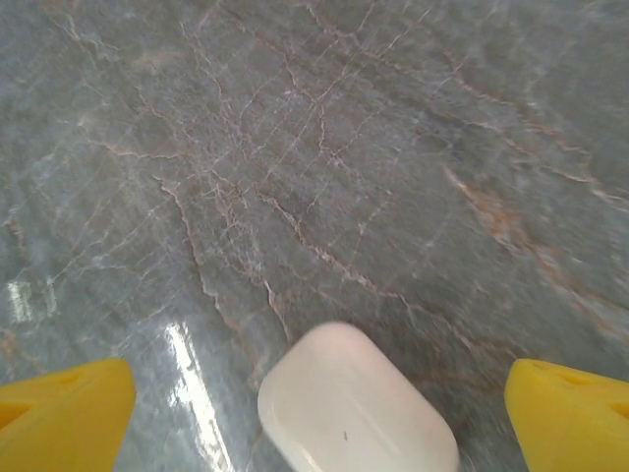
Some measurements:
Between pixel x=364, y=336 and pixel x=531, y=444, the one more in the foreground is pixel x=531, y=444.
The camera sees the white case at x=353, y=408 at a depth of 11 centimetres.
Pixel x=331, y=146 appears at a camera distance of 15 centimetres.
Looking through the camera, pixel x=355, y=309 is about 14 centimetres away.
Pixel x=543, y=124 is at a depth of 13 centimetres.
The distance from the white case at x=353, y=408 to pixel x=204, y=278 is 8 centimetres.
